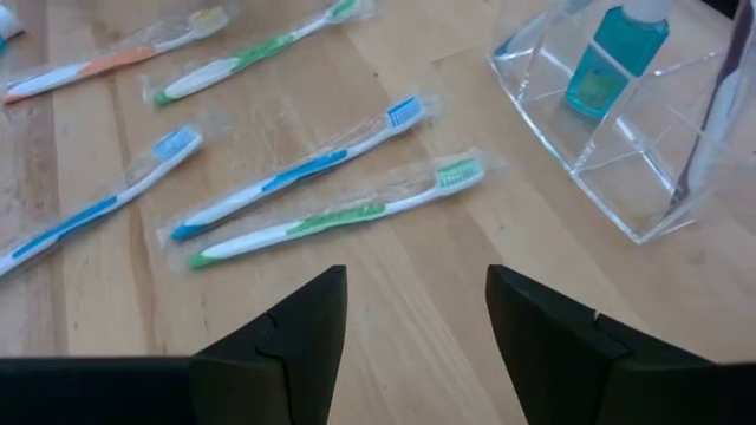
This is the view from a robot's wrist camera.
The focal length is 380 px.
If the image were flipped horizontally, which would be further left, the white cap at pixel (12,27) or the small mouthwash bottle at pixel (631,36)?
the small mouthwash bottle
If the white cap at pixel (12,27) were slid right in the camera's view with the gripper held still, would the two get closer?
yes
After turning the picture upside down, would the small mouthwash bottle at pixel (631,36) end up nearer the bottom edge than the blue toothbrush at pixel (180,143)?
yes
Looking from the camera, on which side of the small mouthwash bottle at pixel (631,36) would you find the blue toothbrush at pixel (180,143), right or left?
left
Would panning the wrist camera slightly right bring the blue toothbrush at pixel (180,143) nearer the image centre?
no
